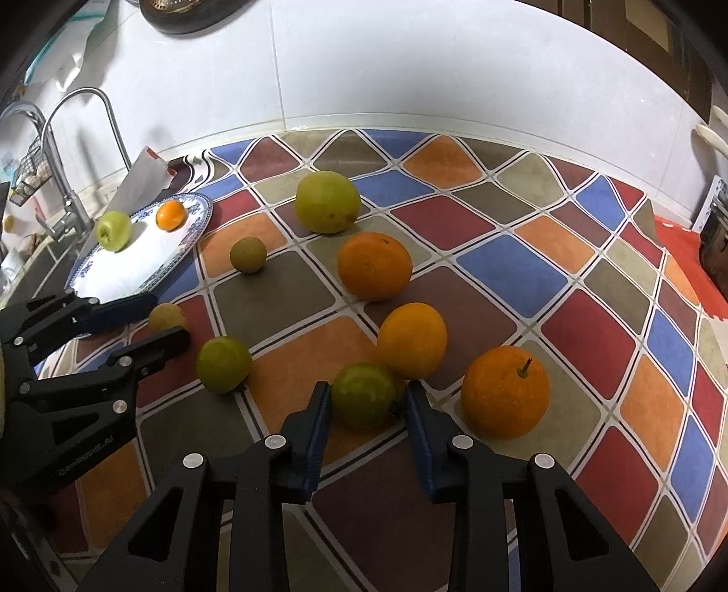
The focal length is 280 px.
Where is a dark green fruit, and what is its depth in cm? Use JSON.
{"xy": [364, 394], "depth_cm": 10.9}
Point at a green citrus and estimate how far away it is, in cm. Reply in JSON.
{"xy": [223, 364], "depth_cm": 11.8}
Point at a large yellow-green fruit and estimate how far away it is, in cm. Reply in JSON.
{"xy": [326, 201], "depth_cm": 18.3}
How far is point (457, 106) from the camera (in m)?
0.255
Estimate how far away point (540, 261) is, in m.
0.189
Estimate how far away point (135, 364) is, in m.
0.105
